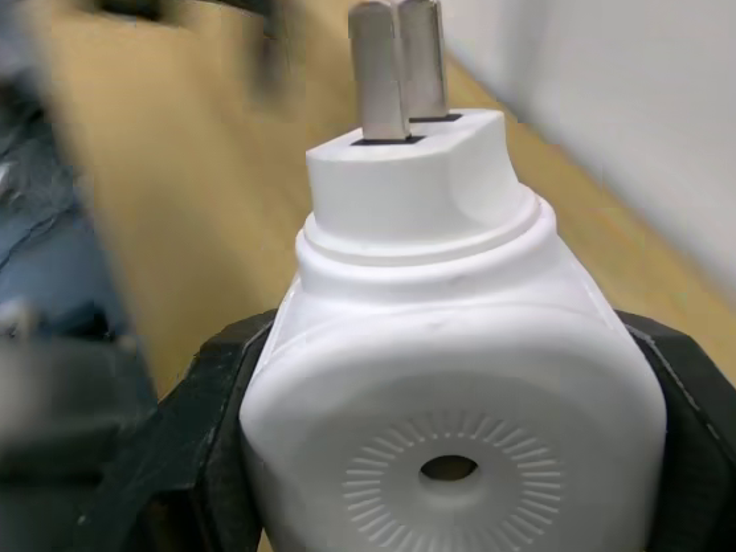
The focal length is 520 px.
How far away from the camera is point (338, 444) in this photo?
64mm

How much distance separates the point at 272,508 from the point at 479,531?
0.093ft

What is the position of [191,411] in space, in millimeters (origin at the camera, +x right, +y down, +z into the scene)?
(-22, 17, 65)

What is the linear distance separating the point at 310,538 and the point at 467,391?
0.101ft

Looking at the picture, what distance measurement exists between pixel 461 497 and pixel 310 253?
0.038 m

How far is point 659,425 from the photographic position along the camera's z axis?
0.063 m

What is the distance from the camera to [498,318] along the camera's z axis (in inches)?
2.29

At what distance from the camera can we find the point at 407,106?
0.072 metres

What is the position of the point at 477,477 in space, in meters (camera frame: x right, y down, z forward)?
(0.014, 0.026, 0.067)

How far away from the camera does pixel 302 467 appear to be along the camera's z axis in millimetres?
65

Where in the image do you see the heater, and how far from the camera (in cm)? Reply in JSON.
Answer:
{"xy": [452, 351], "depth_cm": 5.8}

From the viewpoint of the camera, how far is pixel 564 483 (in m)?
0.064

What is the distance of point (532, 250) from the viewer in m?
0.064

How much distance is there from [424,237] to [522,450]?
0.029m

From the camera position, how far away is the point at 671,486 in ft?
0.210
